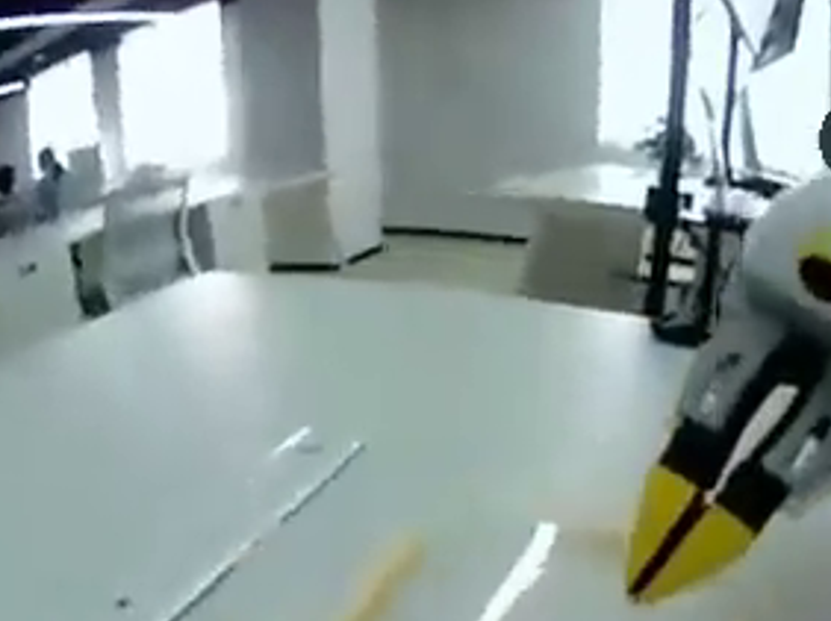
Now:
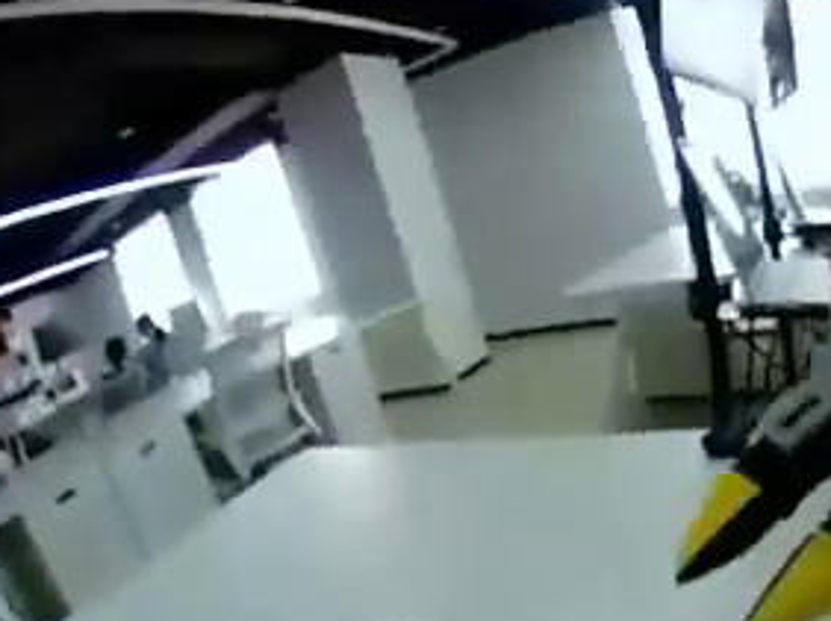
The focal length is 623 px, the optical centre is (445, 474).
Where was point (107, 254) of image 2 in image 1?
[22, 87]
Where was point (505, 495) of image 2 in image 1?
[433, 335]
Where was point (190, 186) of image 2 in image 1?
[122, 30]
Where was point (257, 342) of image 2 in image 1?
[157, 190]
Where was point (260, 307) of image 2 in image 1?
[163, 163]
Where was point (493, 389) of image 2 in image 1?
[382, 281]
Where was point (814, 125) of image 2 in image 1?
[777, 107]
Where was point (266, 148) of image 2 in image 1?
[211, 5]
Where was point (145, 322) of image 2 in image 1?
[46, 155]
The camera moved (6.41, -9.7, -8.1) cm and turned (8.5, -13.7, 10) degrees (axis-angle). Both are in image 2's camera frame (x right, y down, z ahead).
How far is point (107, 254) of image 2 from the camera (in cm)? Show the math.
In image 1: (22, 87)
Lens distortion: too large to triangulate
Estimated depth ~ 581.8 cm
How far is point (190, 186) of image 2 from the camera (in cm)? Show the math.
In image 1: (122, 30)
Lens distortion: too large to triangulate
Estimated depth ~ 546.5 cm
